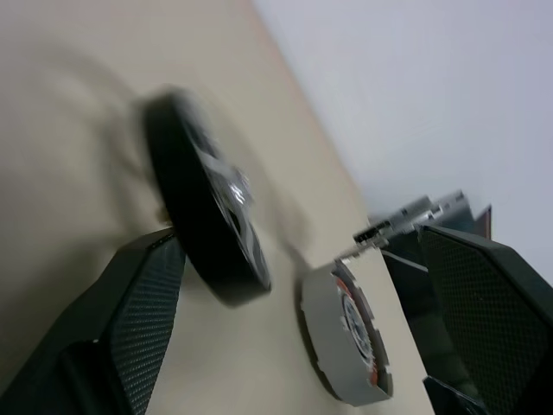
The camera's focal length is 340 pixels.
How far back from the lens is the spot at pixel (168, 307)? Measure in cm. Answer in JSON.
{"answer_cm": 8.3}
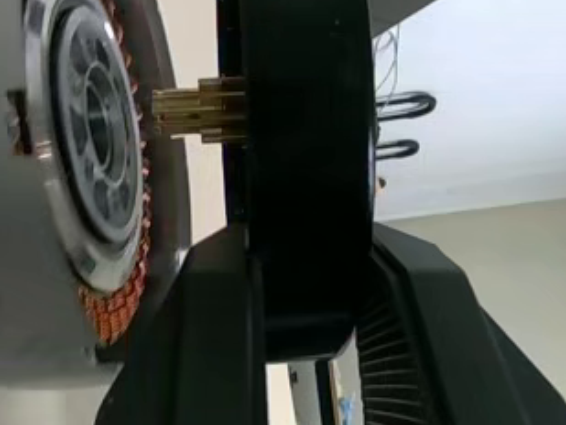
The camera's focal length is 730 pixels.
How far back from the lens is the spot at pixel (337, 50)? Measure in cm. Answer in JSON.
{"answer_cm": 8.1}
